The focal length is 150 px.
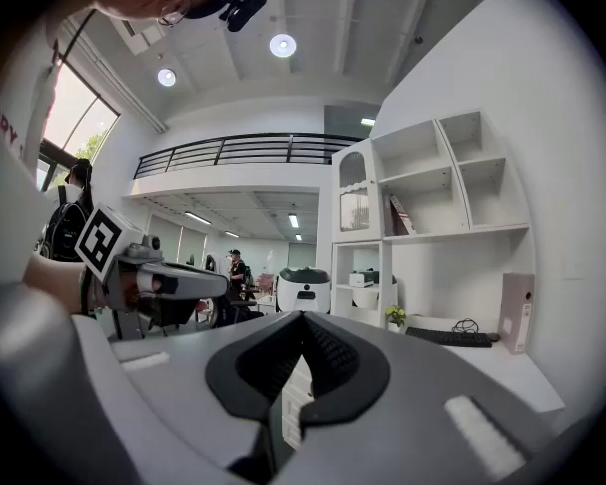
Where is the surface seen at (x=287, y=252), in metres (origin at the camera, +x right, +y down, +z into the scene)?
(-0.569, 0.368, 5.506)

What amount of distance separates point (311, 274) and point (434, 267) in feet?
3.579

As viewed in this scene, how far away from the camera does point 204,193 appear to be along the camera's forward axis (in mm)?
3102

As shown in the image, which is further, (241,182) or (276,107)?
(276,107)

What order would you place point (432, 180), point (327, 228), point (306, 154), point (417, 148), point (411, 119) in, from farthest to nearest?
point (306, 154)
point (327, 228)
point (411, 119)
point (417, 148)
point (432, 180)

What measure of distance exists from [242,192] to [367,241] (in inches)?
111.46

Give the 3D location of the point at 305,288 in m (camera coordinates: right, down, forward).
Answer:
(0.022, 0.416, 1.332)

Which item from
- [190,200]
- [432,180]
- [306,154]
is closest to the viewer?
[432,180]

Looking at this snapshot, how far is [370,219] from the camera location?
745 mm

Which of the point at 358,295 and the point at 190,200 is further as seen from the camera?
the point at 190,200

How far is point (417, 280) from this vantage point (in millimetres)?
1241

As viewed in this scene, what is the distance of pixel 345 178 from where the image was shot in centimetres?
89.0

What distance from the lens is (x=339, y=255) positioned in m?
0.896

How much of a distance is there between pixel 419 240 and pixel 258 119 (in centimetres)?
395.9

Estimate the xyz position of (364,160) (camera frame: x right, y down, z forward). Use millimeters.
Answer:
(369, -492, 802)

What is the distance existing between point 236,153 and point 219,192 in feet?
3.059

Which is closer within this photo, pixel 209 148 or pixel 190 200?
pixel 209 148

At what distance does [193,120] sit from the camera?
2.890 metres

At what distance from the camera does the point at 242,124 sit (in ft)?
9.333

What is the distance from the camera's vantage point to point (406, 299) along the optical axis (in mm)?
1373

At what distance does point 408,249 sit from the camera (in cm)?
141.7

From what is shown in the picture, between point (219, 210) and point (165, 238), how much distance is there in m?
2.890

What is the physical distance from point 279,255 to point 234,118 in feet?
14.690
